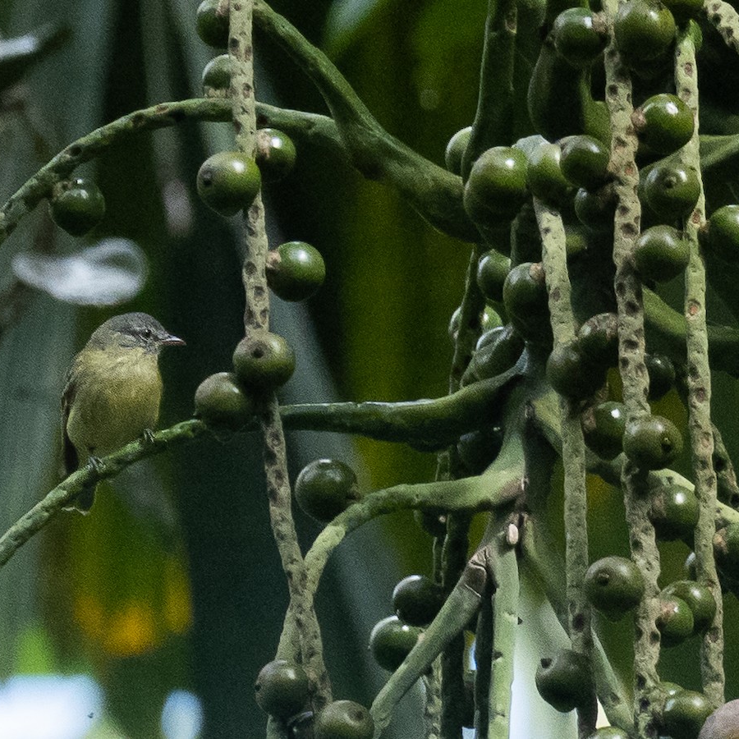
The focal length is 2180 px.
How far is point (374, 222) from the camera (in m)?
0.799
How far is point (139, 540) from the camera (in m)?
0.776
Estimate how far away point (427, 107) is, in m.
0.804
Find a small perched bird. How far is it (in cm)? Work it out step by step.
Pixel: (112, 390)
Endpoints: (76, 507), (145, 314)
Span in the image = sqrt((145 - 76)**2 + (507 - 314)**2) = 205 px
True span ~ 8.8 cm
Distance = focal length * true span / span in the image = 2180 * 8.8 / 205 = 93.6 cm
